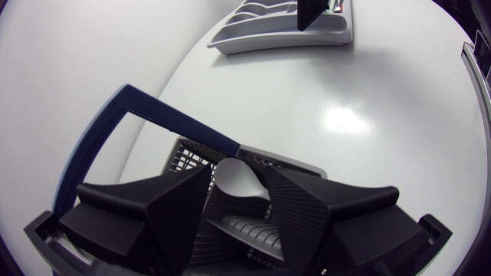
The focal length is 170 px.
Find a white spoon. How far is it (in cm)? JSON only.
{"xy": [238, 182], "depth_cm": 12.6}
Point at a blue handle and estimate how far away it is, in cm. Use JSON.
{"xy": [130, 100], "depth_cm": 6.5}
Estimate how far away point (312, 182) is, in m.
0.062
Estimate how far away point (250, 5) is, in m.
0.467
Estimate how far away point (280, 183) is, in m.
0.080
